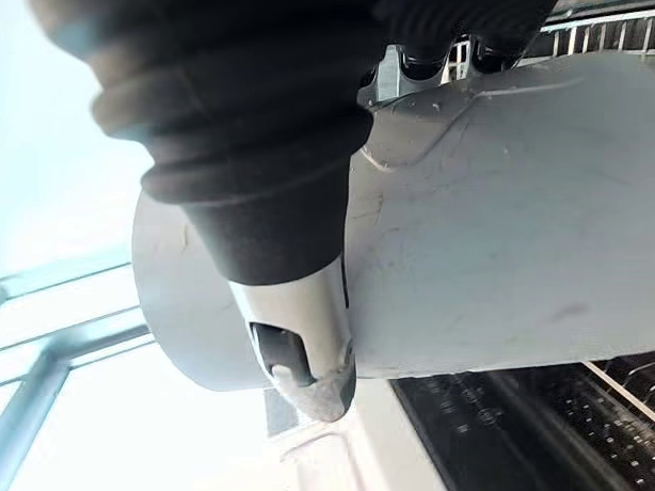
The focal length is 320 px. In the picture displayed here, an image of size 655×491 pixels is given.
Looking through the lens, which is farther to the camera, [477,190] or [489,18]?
[477,190]

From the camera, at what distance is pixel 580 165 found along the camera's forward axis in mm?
87

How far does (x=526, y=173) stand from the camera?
8.6 centimetres

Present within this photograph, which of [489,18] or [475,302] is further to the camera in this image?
[475,302]

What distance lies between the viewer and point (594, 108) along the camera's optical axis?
0.087 metres

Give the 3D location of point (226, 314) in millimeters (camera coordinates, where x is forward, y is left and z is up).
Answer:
(104, 33, -22)

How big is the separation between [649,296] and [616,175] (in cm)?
3.2

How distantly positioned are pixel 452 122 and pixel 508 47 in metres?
0.035

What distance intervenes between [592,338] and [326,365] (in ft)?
0.255

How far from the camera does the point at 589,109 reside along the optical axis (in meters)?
0.088

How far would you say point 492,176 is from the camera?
8.6 cm

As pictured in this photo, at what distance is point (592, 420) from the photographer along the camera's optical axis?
0.340 m

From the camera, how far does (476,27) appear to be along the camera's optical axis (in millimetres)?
66

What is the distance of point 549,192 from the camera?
0.085 meters

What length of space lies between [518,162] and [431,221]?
0.027 metres

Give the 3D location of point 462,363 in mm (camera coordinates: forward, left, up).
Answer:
(99, -42, -37)

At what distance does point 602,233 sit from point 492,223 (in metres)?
0.028

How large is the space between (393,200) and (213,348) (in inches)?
2.97

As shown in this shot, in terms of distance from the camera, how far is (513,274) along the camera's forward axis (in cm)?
8.9

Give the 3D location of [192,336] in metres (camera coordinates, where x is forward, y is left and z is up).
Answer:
(0.107, 0.045, -0.031)
